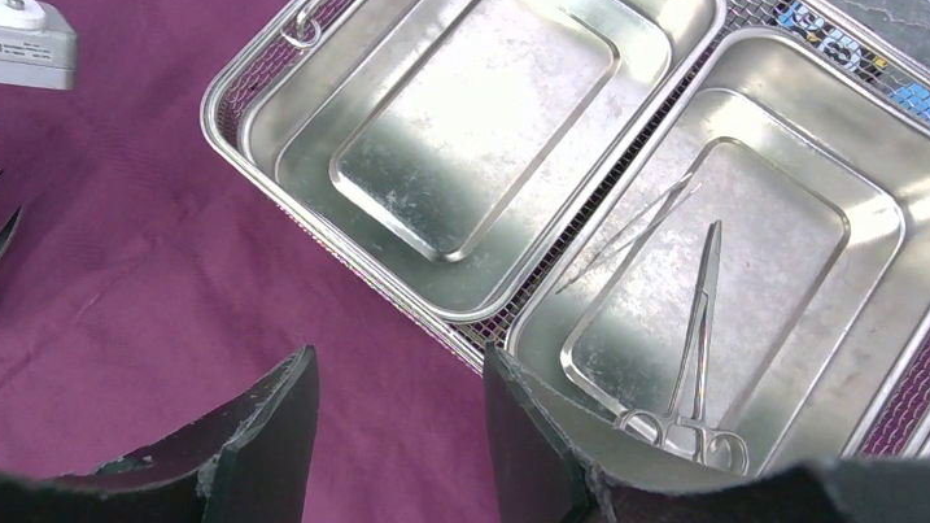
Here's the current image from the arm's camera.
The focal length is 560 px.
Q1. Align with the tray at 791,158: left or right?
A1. Right.

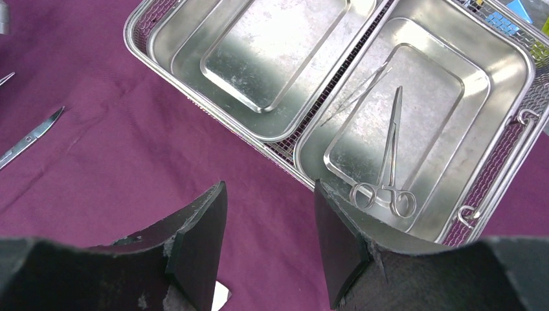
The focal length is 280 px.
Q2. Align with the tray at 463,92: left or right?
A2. Right.

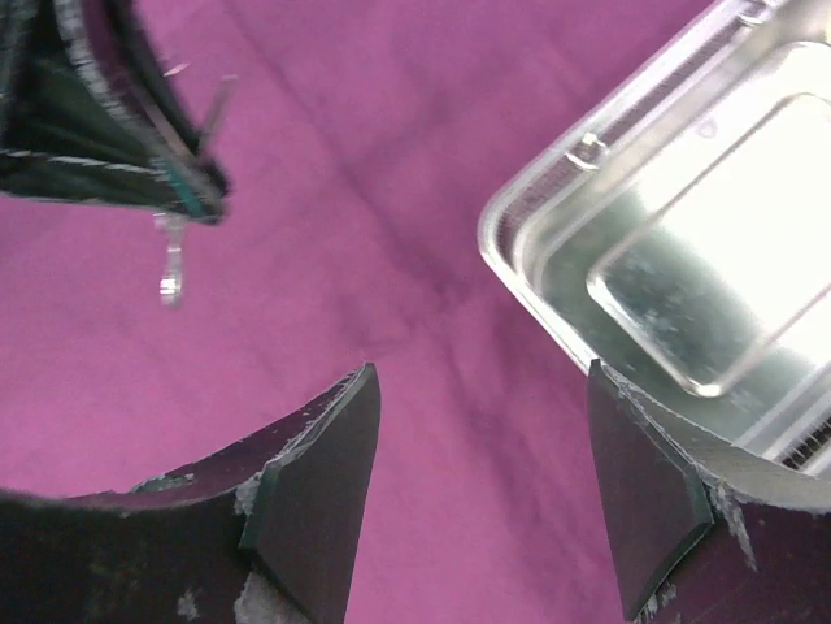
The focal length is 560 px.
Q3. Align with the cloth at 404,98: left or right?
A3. Left.

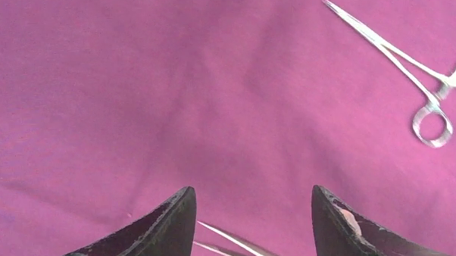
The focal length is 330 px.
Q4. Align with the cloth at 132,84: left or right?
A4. Left.

